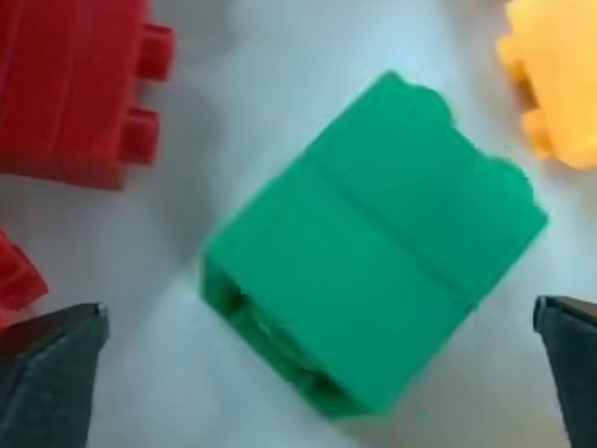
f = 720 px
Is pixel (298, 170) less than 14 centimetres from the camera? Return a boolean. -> True
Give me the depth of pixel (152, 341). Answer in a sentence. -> Pixel (152, 341) sits 11.4 centimetres from the camera.
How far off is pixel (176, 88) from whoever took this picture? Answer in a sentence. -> The camera depth at pixel (176, 88) is 12.5 centimetres.
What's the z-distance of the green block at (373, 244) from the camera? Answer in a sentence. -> The image puts the green block at (373, 244) at a depth of 10.2 centimetres.
